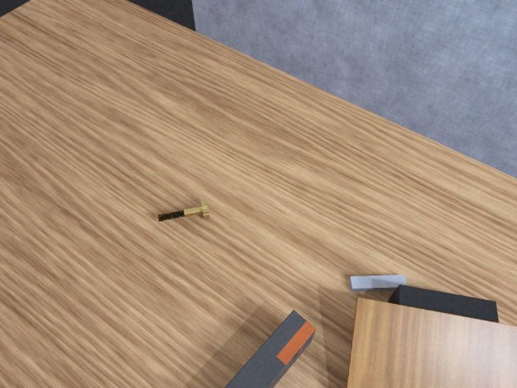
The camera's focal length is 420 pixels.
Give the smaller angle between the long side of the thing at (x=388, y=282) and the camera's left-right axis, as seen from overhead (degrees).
About 2°
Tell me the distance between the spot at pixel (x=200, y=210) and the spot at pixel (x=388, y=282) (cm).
About 23.1cm
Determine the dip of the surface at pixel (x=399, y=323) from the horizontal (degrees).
About 22°
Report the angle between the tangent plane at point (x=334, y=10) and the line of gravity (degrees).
About 0°
